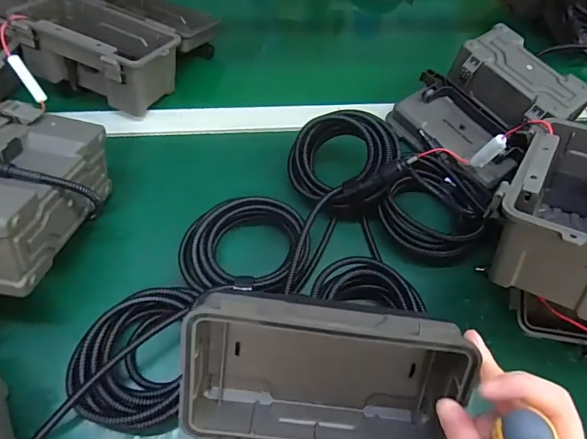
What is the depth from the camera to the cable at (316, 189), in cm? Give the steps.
Edges: (287, 156), (399, 156)
Real size across the line of sight ≈ 12.3 cm
Size in pixels = 399 − 287 = 112 px
Focal length ≈ 440 px
Depth = focal length × real size / size in pixels = 440 × 12.3 / 112 = 48.3 cm
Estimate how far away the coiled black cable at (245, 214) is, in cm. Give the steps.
Edges: (180, 244), (297, 243)
Real size across the line of sight ≈ 11.6 cm
Size in pixels = √((297 − 180)² + (244 − 243)²) = 117 px
Depth = focal length × real size / size in pixels = 440 × 11.6 / 117 = 43.6 cm
